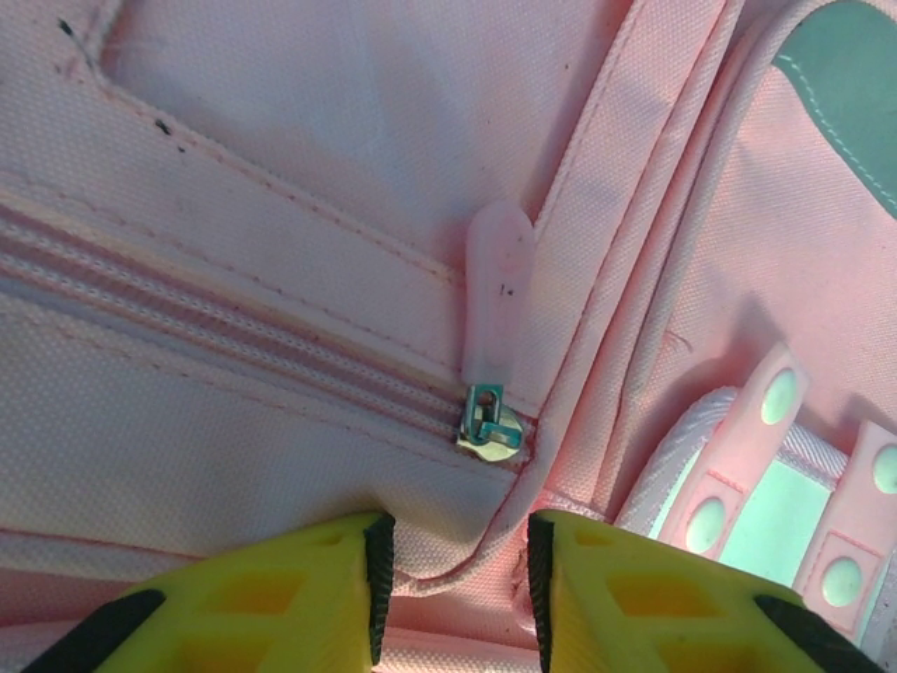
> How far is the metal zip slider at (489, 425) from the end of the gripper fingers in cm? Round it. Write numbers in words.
Two centimetres
